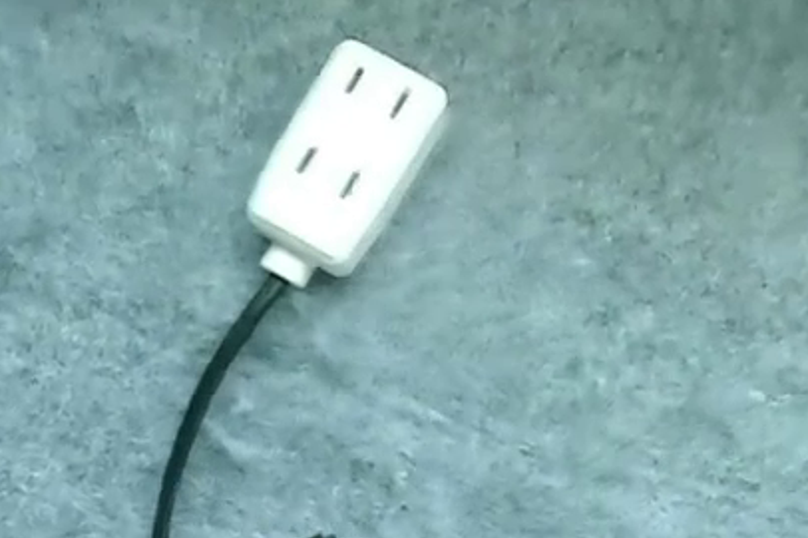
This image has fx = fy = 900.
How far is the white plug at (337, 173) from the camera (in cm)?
22.0
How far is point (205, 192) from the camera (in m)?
0.237
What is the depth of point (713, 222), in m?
0.235
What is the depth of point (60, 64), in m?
0.239
